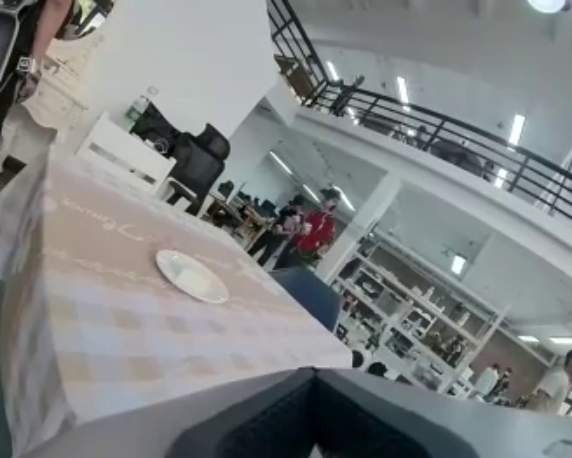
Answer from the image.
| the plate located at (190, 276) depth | 0.48m. |
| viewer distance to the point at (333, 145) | 3.97m. |
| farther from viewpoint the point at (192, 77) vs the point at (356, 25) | The point at (356, 25). |
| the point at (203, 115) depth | 2.23m. |
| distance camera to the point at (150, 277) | 0.37m. |
